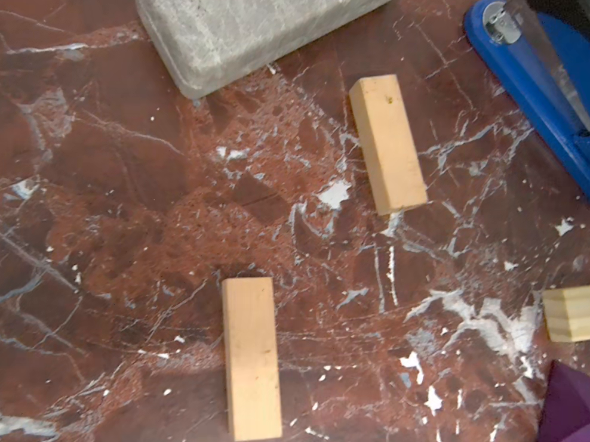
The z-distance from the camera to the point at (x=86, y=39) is 220 mm.
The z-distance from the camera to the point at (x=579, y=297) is 274 mm.
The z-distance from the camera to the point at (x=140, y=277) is 200 mm.
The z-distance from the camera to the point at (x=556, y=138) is 308 mm.
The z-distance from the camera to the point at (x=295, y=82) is 260 mm.
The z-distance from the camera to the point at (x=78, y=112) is 209 mm.
